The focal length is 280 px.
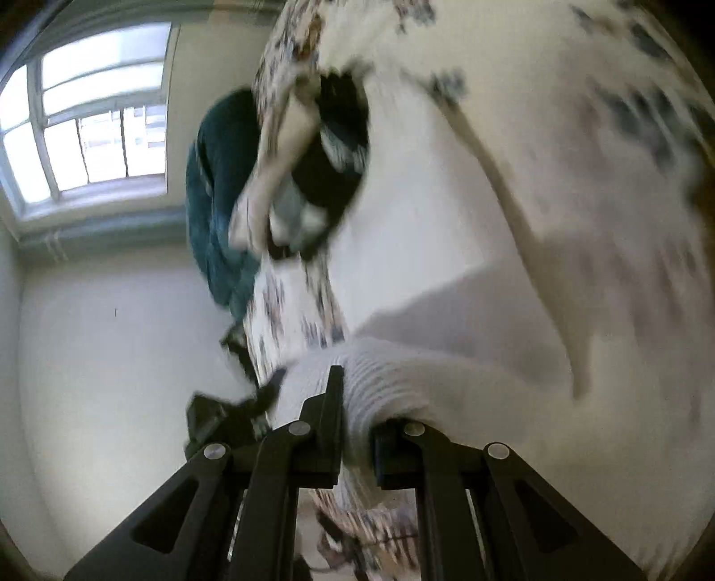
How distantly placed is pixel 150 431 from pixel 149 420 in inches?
3.00

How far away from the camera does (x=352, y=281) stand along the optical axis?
0.327m

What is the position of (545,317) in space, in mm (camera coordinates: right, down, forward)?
(122, 10, 150)

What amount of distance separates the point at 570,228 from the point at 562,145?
0.190ft

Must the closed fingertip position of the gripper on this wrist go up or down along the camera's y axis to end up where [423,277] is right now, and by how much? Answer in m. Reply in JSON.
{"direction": "up", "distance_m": 0.057}

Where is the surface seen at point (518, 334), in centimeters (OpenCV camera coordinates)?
(10.7, 2.2, 16.1)

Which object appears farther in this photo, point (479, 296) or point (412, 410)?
point (479, 296)

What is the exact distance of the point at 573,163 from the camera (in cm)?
12.0

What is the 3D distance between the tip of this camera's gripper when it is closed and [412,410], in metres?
0.048

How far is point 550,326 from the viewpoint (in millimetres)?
147

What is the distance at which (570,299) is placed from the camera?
139 millimetres

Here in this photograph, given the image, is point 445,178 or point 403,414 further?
point 445,178

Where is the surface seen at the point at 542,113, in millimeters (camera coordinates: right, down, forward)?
(130, -133, 126)

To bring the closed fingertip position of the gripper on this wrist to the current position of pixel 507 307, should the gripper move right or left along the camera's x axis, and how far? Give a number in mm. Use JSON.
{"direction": "right", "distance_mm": 99}

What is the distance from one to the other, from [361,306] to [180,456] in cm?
202.7

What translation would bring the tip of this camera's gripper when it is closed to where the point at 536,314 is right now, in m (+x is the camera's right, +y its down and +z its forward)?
(0.115, -0.029, 0.023)

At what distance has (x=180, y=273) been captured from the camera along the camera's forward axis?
76.75 inches

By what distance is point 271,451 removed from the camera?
0.063 metres

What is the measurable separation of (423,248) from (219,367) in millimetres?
2059

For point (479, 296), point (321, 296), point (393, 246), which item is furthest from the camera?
point (321, 296)

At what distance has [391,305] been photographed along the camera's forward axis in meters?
0.263

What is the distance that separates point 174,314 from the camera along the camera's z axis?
5.971ft

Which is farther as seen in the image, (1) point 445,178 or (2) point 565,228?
(1) point 445,178

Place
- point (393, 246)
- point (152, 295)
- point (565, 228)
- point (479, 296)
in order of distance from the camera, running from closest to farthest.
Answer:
1. point (565, 228)
2. point (479, 296)
3. point (393, 246)
4. point (152, 295)

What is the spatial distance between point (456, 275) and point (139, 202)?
225.1 cm

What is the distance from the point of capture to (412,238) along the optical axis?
0.233 m

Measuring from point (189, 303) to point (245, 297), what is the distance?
130.7cm
